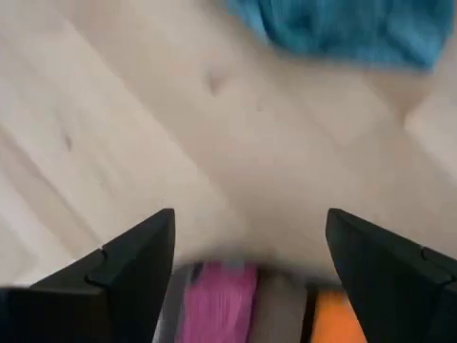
Determine whether the pink tube at pixel (223, 300) is positioned to the right of the gripper in the frame.
A) Yes
B) No
B)
Left/right offset of the orange tube at pixel (334, 312) with respect to the end effector?
A) left: 6.5 cm
B) right: 6.5 cm
B)
Question for the scene: gripper goes 5 cm ahead in its facing direction — is the pink tube at pixel (223, 300) still beyond it?
A) No
B) Yes
B)
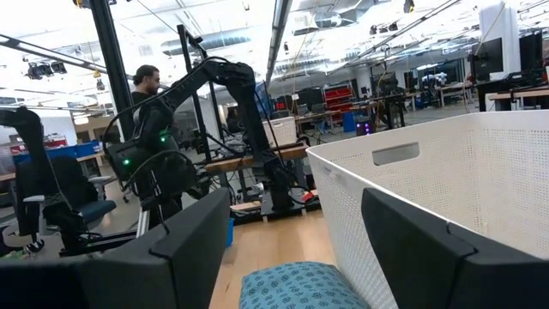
Determine whether the white perforated bin at pixel (447, 180) is positioned to the right of the gripper in the frame.
A) No
B) Yes
B)
Question for the scene: gripper goes 29 cm ahead in its facing direction — is the teal patterned pack at pixel (291, 288) still beyond it?
A) No
B) Yes
A)
